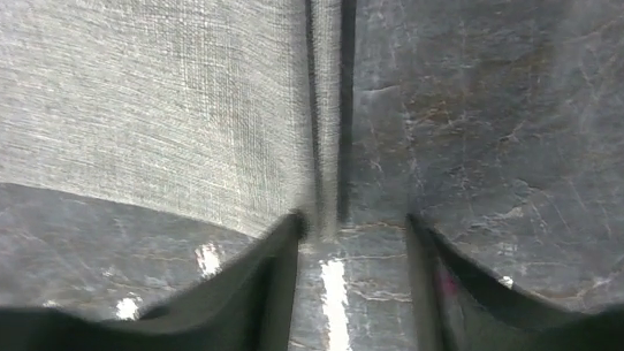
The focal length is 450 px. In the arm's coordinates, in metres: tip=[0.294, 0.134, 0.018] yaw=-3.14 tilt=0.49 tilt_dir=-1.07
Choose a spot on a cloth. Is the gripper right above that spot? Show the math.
Cloth: at (167, 14)
Going straight down, the gripper lands at: (358, 212)
Gap right in the image ≈ -0.059 m
Gap up in the image ≈ 0.065 m
Image right, in the arm's axes = (cos(yaw), sin(yaw)) = (cos(-3.14), sin(-3.14)) = (-1.000, -0.002)
Image up, in the arm's axes = (-sin(yaw), cos(yaw)) = (0.002, -1.000)
Move = gap right × image right + gap up × image up = -0.059 × (-1.000, -0.002) + 0.065 × (0.002, -1.000) = (0.059, -0.065) m
New position = tip + move = (0.294, 0.134) + (0.059, -0.065) = (0.353, 0.069) m
Length of the move = √(0.059² + (-0.065)²) = 0.088 m
Lined up (within 0.02 m)? 0.088 ≥ 0.02, so no
